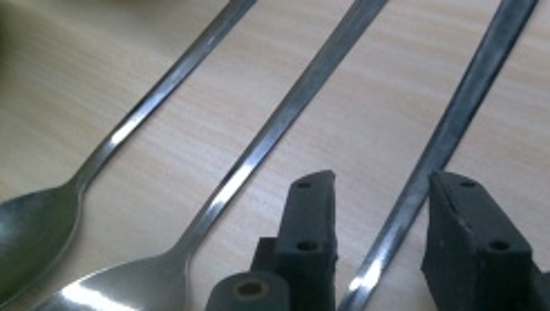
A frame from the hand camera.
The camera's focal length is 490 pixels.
<question>is pixel x=269, y=95 closer than 7.4 centimetres to the camera
Answer yes or no.</question>
<answer>no</answer>
<question>Estimate the depth separation of pixel x=255, y=99 relative to pixel x=374, y=258. Report lengths in cm. A rough figure will do. Reply in plain English.</question>
<answer>It's 3 centimetres farther away.</answer>
<question>Out of pixel x=197, y=119 and pixel x=155, y=1, which is closer in? Reply in plain English.</question>
<answer>I'd say pixel x=197, y=119.</answer>
<question>Is pixel x=19, y=106 less than 37 centimetres away from where the picture was taken? Answer yes or no.</question>
<answer>yes</answer>
<question>Can you tell how far pixel x=354, y=298 is from the camera? Report lengths in cm. A rough figure will do. Reply in plain English.</question>
<answer>Roughly 12 centimetres.</answer>
<question>What distance separates pixel x=19, y=106 from pixel x=374, y=258? Report lengths in cm. A rough figure will do. Reply in plain English.</question>
<answer>I'd say 13 centimetres.</answer>
<question>How far apart, point to point, are pixel x=197, y=119 and pixel x=155, y=1? Report lengths in cm. A rough figure will do. Reply in plain English.</question>
<answer>Around 6 centimetres.</answer>
